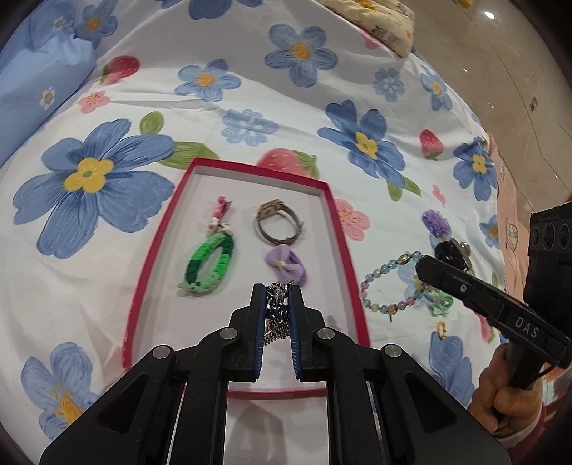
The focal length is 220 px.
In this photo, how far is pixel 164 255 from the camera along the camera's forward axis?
0.685 feet

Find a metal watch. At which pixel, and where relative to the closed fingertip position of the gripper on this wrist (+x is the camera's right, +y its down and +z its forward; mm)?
[277,221], offset (2, -53, 163)

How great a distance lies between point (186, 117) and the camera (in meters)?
0.359

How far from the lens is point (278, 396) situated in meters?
0.148

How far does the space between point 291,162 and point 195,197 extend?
18.9 cm

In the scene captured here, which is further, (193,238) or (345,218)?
(345,218)

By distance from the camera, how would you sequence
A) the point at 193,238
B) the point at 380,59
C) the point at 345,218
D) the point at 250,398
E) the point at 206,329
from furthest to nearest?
the point at 380,59 → the point at 345,218 → the point at 193,238 → the point at 206,329 → the point at 250,398

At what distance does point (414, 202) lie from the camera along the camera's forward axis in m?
0.453

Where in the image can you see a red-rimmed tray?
(344, 250)

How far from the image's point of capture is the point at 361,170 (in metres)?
0.435

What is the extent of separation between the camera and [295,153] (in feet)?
1.273

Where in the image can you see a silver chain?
(276, 316)

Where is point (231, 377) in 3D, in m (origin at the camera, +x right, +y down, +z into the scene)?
(-0.016, 0.051, 0.066)

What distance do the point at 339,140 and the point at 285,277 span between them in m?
0.392

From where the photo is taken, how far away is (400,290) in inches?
11.03

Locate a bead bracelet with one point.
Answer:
(388, 286)

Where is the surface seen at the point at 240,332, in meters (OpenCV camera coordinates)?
(-0.014, 0.038, 0.079)

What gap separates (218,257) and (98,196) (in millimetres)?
188

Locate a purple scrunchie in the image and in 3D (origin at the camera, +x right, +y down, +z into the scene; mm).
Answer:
[434, 221], at (366, -31, 413)

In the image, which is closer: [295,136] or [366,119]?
[295,136]

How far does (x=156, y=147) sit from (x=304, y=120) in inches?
13.01

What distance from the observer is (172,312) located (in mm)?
178

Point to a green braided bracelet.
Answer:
(210, 266)
